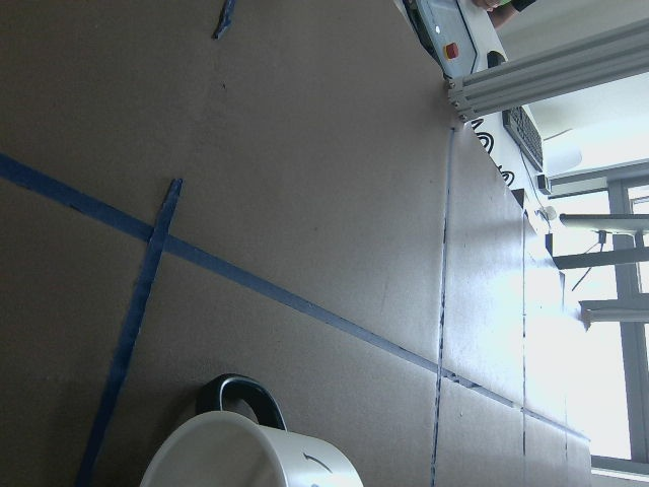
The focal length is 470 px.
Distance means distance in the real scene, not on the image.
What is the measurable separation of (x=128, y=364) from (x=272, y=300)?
11.4 cm

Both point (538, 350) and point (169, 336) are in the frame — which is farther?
point (538, 350)

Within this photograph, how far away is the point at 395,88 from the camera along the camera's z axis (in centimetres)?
53.6

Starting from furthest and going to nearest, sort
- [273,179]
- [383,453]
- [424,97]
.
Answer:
[424,97] → [383,453] → [273,179]

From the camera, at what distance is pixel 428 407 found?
52.1cm

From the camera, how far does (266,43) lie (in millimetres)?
357

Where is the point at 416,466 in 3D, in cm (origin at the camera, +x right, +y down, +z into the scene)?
(9.5, 22.8, 48.5)

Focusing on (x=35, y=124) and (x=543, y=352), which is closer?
(x=35, y=124)

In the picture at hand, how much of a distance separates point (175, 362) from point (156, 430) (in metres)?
0.04

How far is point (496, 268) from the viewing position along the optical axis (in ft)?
2.54

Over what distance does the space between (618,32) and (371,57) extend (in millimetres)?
300

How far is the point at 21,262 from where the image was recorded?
0.21 m

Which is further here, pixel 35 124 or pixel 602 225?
pixel 602 225

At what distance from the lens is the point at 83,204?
0.757ft

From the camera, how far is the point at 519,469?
77.2 cm

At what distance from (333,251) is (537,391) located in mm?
711

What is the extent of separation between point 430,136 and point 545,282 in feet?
2.05

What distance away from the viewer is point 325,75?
42.0 centimetres

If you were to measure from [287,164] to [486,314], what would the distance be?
18.65 inches

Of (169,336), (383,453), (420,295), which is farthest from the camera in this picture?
(420,295)

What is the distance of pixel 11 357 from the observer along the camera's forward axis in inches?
7.83

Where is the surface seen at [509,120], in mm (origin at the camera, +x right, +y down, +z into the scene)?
(530, -359, 1349)

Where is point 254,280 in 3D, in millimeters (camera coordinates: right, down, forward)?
(-48, 24, 321)
